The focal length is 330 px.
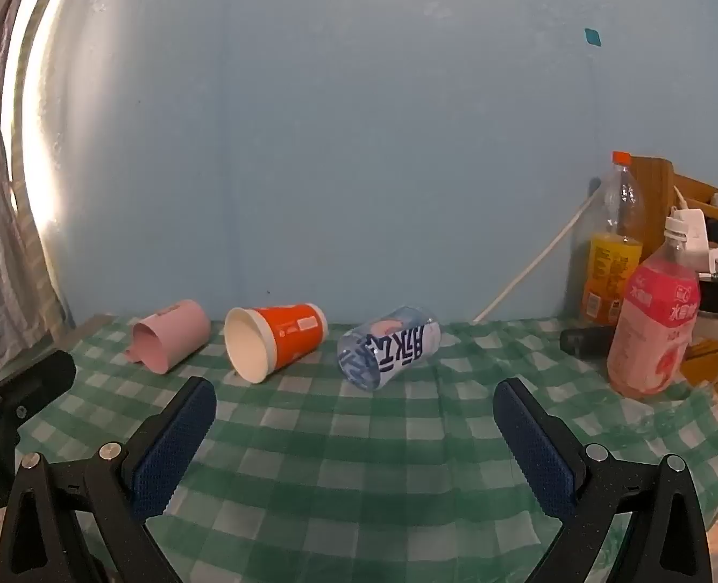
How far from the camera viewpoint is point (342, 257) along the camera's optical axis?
0.477m

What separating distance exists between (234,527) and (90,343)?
17.71 inches

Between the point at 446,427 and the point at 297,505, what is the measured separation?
153 mm

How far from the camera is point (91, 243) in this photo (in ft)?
1.650

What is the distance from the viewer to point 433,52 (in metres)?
0.361

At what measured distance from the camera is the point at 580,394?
290 mm

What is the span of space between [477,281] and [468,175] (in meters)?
0.156

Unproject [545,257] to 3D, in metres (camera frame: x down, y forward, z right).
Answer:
(-0.052, 0.450, 0.287)

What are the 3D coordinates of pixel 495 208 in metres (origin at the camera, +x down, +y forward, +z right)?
(-0.118, 0.433, 0.195)

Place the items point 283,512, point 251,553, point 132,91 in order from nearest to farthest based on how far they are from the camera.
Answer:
point 251,553 → point 283,512 → point 132,91

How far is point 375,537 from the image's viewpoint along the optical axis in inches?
7.16

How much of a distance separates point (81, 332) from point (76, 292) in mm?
164

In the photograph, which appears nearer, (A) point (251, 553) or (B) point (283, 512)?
(A) point (251, 553)

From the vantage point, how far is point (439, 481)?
0.743ft

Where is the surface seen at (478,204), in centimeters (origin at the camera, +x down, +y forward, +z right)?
(-12.2, 43.5, 16.8)

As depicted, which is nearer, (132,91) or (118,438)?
(118,438)

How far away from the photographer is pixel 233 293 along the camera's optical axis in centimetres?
51.2

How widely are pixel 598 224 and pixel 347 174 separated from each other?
1.320ft

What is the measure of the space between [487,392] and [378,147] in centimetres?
33.6

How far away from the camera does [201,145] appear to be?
0.430m

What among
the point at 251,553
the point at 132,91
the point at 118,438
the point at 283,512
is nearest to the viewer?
the point at 251,553

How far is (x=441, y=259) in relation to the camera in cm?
46.7

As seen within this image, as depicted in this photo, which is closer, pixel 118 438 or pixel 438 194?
pixel 118 438
